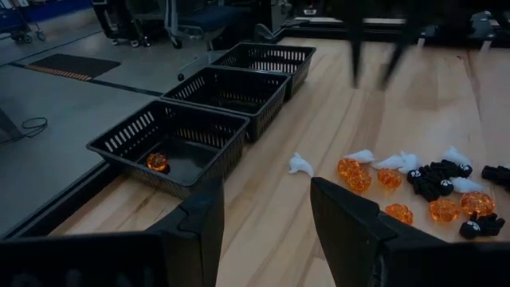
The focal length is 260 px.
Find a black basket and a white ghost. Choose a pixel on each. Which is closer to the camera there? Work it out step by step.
Black basket: pixel (190, 132), depth ~ 35.1 cm
White ghost: pixel (300, 166), depth ~ 28.7 cm
Compare the depths: 28.7 < 35.1
Closer to the camera: white ghost
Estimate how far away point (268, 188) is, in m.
0.276
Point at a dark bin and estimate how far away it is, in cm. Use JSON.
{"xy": [266, 57], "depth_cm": 48.1}
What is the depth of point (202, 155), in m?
0.333
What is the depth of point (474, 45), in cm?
48.0
